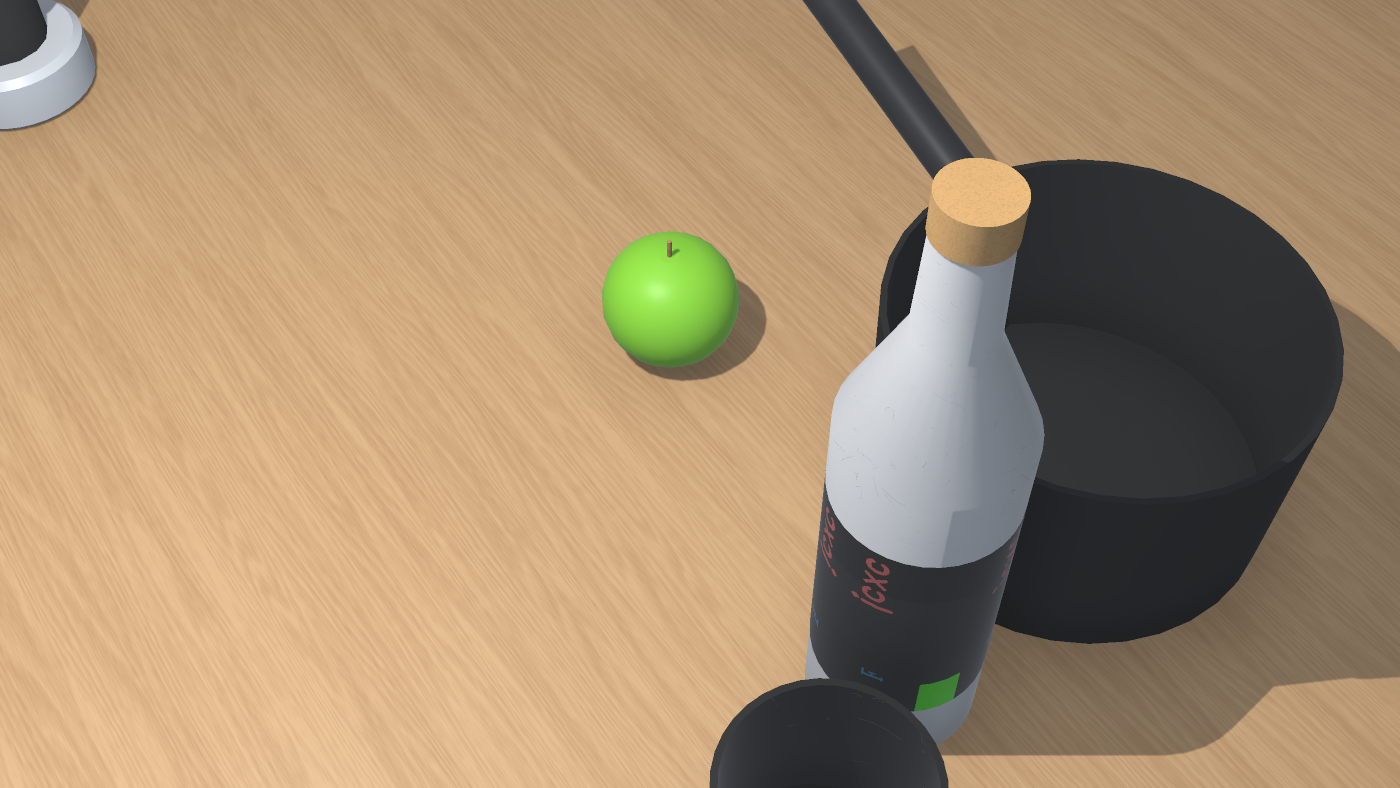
Compare the bottle located at 931,467 with the spot at 527,21: which one is closer to the camera?
Answer: the bottle located at 931,467
Please verify whether the lens is less than 42 centimeters from the pot located at 1131,372.
Answer: no
How far are the spot at 125,32 and the pot located at 1131,372 from each other? Measure in centimetres.
Answer: 64 centimeters
If I'm looking through this camera, how far away is the spot at 252,298? Measure in centimetres.
Answer: 87 centimeters
